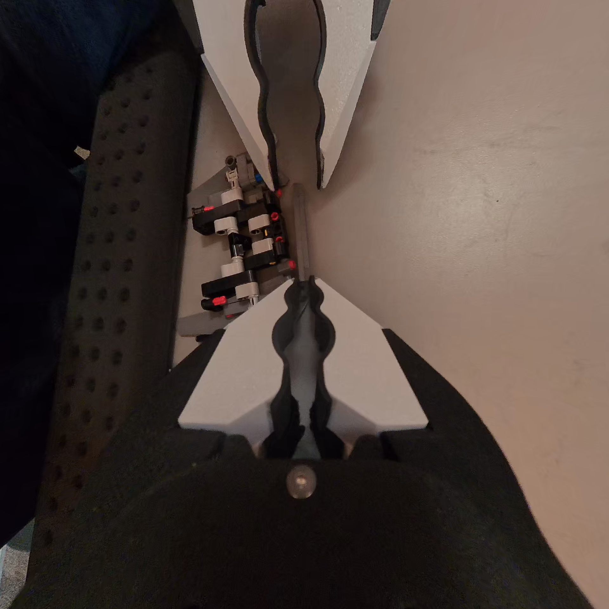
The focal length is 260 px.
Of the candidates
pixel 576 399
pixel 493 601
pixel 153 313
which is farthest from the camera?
pixel 153 313

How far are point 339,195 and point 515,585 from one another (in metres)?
0.166

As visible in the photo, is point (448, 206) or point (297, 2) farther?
point (297, 2)

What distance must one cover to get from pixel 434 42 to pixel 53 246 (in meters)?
0.313

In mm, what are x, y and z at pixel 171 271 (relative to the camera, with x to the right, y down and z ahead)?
(-96, -24, 185)

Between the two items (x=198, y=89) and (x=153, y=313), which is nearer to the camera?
(x=153, y=313)

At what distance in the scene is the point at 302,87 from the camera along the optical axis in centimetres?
17.8

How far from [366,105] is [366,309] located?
0.426 feet

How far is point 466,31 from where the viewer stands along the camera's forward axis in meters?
0.148

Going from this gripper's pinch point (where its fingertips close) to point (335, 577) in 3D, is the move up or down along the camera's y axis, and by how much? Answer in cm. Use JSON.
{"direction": "down", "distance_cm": 5.6}

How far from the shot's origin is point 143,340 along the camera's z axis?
174 millimetres

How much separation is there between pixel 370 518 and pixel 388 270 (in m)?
0.123

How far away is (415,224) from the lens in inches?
5.74

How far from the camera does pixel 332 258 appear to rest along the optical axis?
0.159 meters

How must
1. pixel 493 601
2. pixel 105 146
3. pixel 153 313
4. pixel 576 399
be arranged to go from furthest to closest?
pixel 105 146
pixel 153 313
pixel 576 399
pixel 493 601

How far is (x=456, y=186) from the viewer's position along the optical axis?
141 millimetres

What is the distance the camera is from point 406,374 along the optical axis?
0.077 m

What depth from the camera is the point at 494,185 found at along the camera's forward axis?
0.135 m

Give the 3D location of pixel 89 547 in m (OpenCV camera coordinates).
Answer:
(-0.037, 0.041, 0.043)

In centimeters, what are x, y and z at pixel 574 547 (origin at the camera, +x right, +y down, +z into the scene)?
(11.6, 10.5, 11.0)

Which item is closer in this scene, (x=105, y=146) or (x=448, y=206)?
(x=448, y=206)

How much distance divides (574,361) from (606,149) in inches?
4.03

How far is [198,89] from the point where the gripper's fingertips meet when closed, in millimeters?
191

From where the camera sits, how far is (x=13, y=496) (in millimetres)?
183

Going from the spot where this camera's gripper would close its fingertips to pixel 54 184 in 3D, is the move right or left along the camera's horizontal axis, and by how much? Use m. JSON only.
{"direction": "left", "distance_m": 0.206}

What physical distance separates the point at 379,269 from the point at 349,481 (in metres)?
0.119

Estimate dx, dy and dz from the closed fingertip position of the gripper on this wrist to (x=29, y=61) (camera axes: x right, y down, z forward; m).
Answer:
(-0.211, -0.172, 0.043)
